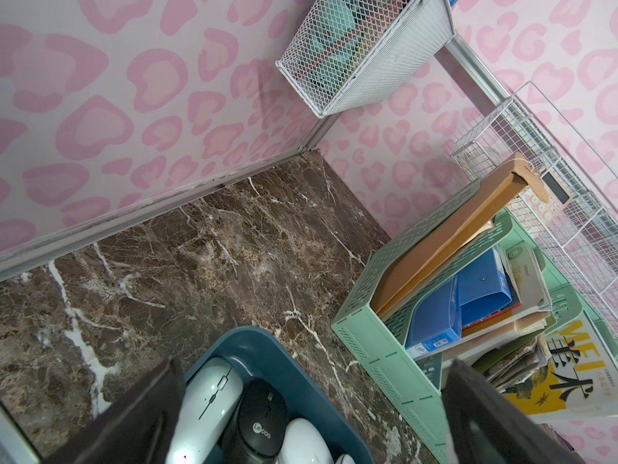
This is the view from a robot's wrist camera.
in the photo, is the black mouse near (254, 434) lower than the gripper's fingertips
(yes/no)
yes
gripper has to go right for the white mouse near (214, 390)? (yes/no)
no
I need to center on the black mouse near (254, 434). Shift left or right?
left
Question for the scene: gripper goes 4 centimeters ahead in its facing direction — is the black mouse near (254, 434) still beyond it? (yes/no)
yes
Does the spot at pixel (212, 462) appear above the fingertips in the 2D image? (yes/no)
no
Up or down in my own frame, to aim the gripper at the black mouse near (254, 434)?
down
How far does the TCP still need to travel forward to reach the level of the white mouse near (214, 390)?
~11 centimeters
